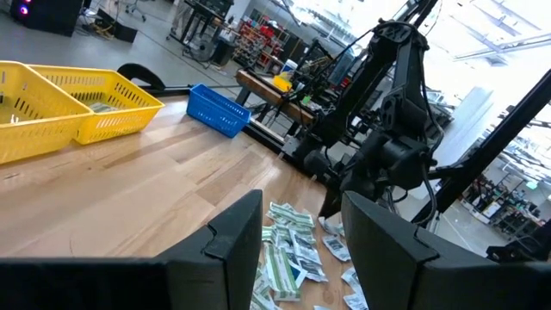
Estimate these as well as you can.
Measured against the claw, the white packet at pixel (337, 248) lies right.
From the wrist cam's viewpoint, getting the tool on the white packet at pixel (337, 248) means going down.
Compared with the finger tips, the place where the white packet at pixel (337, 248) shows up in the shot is lower.
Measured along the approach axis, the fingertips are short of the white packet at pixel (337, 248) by 31.6 cm.
